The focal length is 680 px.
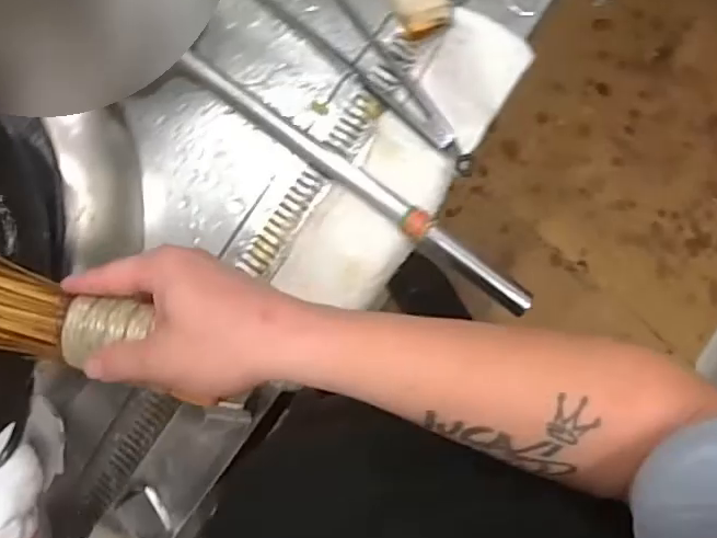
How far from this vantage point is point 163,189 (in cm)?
75.0

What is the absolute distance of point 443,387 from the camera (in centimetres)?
34.1

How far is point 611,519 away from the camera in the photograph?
30.8 centimetres

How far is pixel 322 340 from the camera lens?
34.1 centimetres

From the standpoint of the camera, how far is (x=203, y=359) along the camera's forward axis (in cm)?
34.2

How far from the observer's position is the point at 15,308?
37.6cm

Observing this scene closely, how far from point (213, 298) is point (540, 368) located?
0.560 ft

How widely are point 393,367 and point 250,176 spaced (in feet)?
1.544

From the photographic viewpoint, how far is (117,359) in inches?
13.91

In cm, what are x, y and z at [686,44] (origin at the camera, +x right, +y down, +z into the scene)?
(73.4, -49.4, 131.2)

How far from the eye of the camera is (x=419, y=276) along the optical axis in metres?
1.361

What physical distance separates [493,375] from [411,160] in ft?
1.216

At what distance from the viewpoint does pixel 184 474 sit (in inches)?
26.15

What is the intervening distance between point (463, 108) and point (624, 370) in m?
0.386

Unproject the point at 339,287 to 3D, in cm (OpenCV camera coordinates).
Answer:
(-1.8, 1.8, 66.8)

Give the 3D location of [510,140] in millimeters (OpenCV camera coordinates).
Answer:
(320, -267, 1372)

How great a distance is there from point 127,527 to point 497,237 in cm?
94.2
